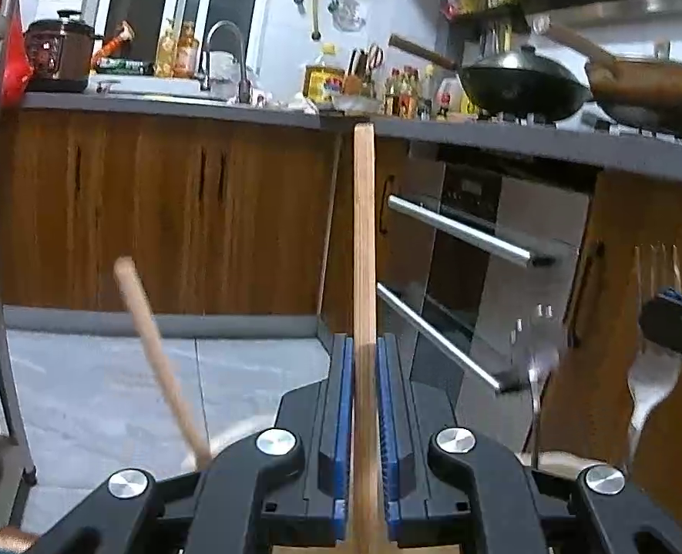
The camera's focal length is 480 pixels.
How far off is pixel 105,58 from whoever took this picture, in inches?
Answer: 67.4
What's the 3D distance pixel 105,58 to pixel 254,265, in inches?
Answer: 45.7
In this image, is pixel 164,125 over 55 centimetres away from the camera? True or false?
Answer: True
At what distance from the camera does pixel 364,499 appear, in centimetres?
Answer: 11.2
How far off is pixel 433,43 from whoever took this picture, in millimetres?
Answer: 1806
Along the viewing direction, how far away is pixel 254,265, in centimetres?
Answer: 156.1
